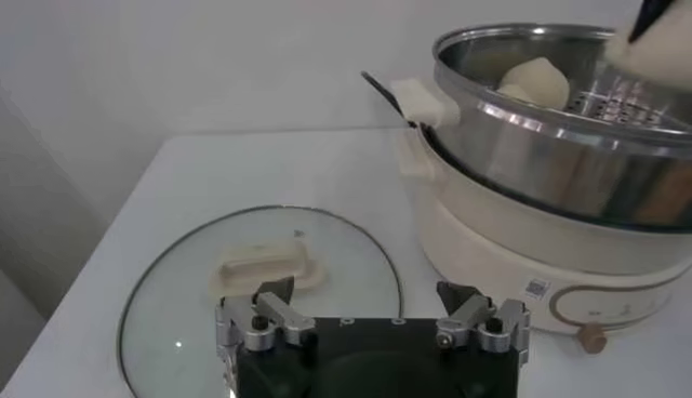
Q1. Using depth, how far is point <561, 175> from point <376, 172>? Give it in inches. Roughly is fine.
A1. 13 in

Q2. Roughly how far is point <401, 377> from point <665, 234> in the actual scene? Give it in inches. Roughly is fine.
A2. 10 in

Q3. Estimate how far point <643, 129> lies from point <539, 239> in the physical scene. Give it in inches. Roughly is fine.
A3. 4 in

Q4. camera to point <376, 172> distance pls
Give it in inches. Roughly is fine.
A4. 22 in

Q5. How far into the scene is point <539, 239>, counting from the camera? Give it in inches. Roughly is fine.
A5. 12 in

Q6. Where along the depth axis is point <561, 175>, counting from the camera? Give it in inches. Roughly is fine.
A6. 10 in

